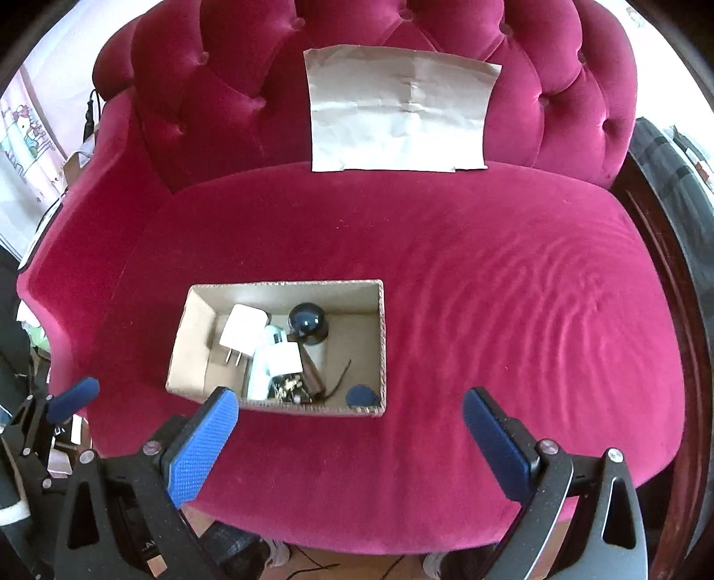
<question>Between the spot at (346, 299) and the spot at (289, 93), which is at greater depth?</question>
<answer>The spot at (289, 93).</answer>
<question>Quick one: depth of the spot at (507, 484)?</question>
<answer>About 6.4 cm.</answer>
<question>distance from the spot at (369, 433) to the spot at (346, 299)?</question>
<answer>About 14.0 cm.</answer>
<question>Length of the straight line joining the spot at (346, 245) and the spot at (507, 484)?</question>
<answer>About 31.0 cm.</answer>
